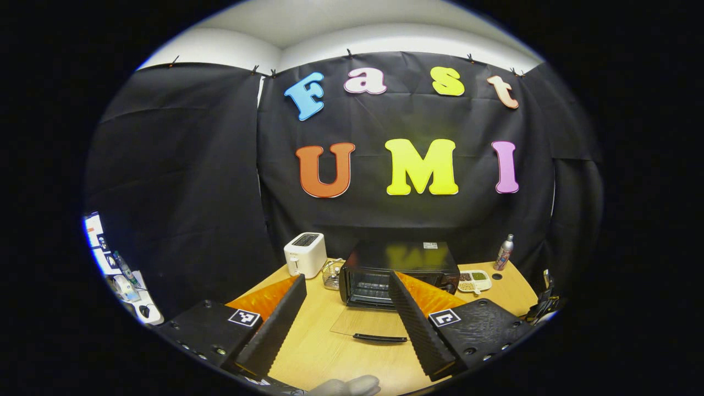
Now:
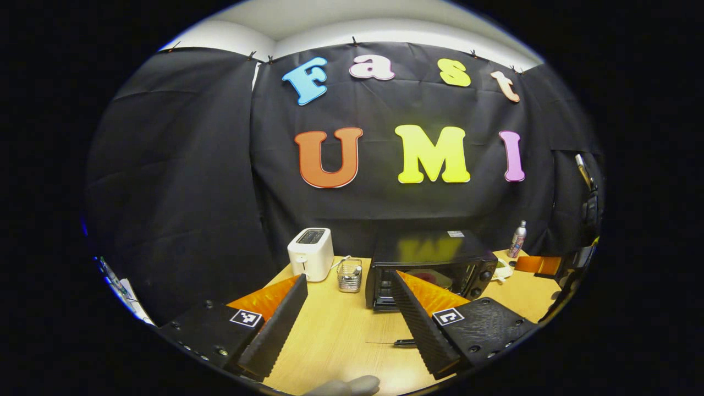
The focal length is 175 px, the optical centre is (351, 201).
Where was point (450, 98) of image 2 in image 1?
[441, 109]
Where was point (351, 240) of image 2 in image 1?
[344, 244]
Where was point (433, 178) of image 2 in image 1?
[420, 190]
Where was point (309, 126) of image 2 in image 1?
[309, 140]
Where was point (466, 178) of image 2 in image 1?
[454, 190]
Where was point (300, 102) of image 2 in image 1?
[300, 118]
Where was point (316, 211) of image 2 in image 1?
[314, 218]
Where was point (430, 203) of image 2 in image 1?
[418, 214]
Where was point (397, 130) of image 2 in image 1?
[387, 144]
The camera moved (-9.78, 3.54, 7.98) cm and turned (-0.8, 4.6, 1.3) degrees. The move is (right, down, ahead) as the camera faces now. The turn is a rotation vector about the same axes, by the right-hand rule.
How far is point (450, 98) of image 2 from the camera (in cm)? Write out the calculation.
Same point in image 1: (441, 109)
Lens distortion: too large to triangulate
Depth by eye ≈ 58.8 cm
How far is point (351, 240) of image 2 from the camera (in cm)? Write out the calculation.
Same point in image 1: (344, 244)
Lens distortion: too large to triangulate
Depth by eye ≈ 73.9 cm
